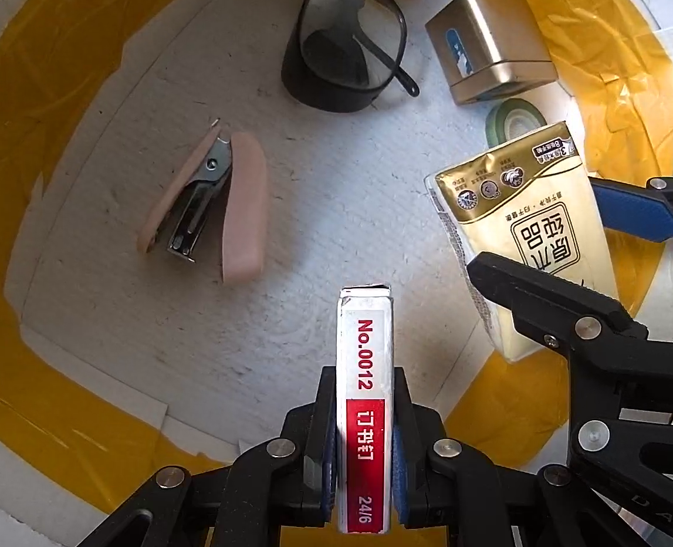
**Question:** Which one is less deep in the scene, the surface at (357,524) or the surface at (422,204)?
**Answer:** the surface at (357,524)

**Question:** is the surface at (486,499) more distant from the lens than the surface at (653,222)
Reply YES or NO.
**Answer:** NO

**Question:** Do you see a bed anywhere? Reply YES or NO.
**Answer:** NO

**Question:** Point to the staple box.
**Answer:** (364,395)

